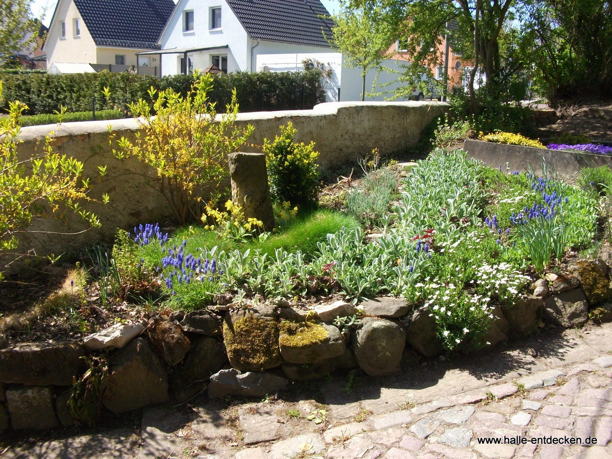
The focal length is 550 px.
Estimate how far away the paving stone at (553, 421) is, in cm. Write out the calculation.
Opposite edges: (535, 419), (569, 425)
True size ≈ 21.3 cm
Size in the image = √((569 − 535)² + (425 − 419)²) = 35 px
Distance = focal length × true size / size in the image = 550 × 21.3 / 35 = 334.7 cm
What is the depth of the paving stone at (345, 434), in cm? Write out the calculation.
Opposite edges: (323, 439), (367, 426)
True size ≈ 29.4 cm
Size in the image = √((367 − 323)² + (439 − 426)²) = 46 px
Distance = focal length × true size / size in the image = 550 × 29.4 / 46 = 351.5 cm
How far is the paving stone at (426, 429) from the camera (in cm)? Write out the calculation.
Opposite edges: (417, 436), (438, 420)
True size ≈ 17.1 cm
Size in the image = √((438 − 417)² + (436 − 420)²) = 26 px
Distance = focal length × true size / size in the image = 550 × 17.1 / 26 = 361.7 cm
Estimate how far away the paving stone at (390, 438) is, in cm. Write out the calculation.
Opposite edges: (371, 438), (405, 431)
True size ≈ 22.0 cm
Size in the image = √((405 − 371)² + (438 − 431)²) = 35 px
Distance = focal length × true size / size in the image = 550 × 22.0 / 35 = 345.7 cm
